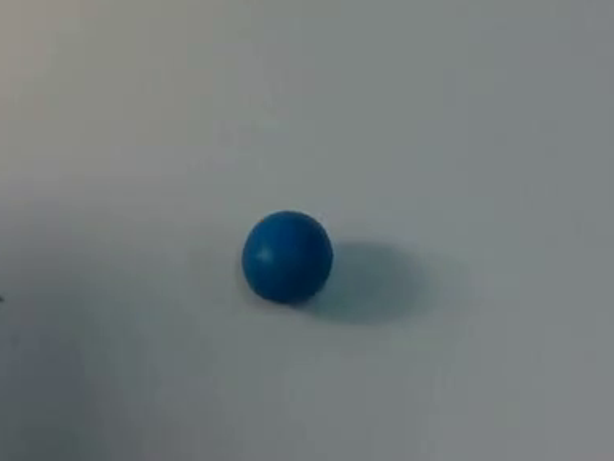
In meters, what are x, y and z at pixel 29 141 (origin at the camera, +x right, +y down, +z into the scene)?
(-0.145, -0.046, 0.509)

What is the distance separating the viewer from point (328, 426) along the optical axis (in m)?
0.447

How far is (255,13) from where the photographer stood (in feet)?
1.830

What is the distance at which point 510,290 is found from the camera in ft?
1.596

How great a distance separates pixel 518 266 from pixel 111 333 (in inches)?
8.04

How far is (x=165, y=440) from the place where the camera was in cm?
43.8

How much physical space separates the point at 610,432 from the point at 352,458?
12.0cm

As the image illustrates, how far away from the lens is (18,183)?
1.630 feet

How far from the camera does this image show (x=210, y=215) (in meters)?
0.495

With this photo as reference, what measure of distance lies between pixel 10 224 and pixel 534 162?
27.2 centimetres

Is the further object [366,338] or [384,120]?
[384,120]

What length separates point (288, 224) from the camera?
17.78 inches

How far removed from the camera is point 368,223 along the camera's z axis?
49.9 cm

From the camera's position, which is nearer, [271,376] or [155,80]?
[271,376]

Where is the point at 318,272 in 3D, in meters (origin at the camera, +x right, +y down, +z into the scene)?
(0.006, 0.020, 0.449)

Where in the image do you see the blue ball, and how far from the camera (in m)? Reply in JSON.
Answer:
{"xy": [288, 255], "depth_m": 0.443}

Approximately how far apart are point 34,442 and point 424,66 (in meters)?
0.288

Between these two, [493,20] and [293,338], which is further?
[493,20]
